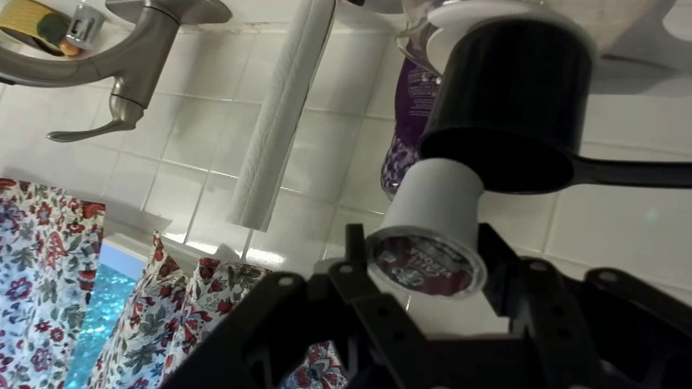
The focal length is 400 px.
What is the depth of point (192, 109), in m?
0.599
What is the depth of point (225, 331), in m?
0.095
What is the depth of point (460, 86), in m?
0.186
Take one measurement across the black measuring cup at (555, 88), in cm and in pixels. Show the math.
Actual size ≈ 7.7 cm
Edge pixels: (555, 25), (555, 190)
Apparent size = 190 − 25 = 165 px
